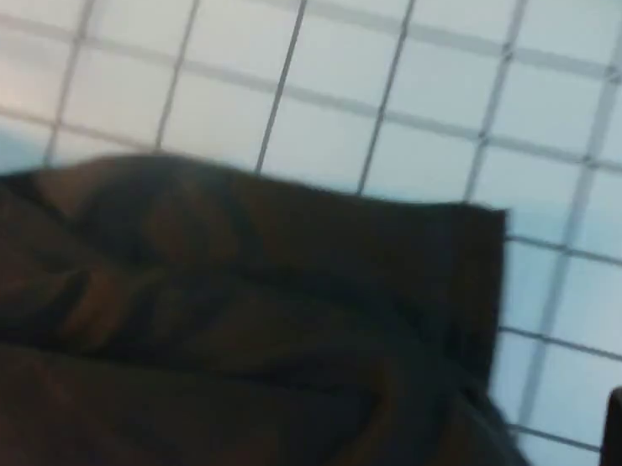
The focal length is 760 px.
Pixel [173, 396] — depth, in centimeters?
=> 28.9cm.
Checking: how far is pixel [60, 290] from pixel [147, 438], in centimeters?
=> 7.3cm.
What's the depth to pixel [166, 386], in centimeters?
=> 29.1cm.
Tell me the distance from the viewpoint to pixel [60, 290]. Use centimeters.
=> 31.7cm.
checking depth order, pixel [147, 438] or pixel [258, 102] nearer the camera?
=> Pixel [147, 438].
